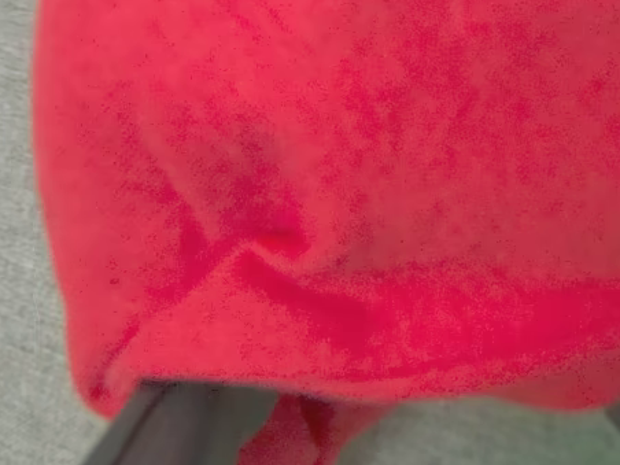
Compute the depth of point <368, 445> in camera coordinates. Measure in mm.
127
Distance of point <539, 430> from camera < 60 mm? Yes or no?
no
From this vantage point, how far off is point <192, 394>? Measure in mm.
81
What's the camera's distance to point <34, 401>? Measure in mm.
156
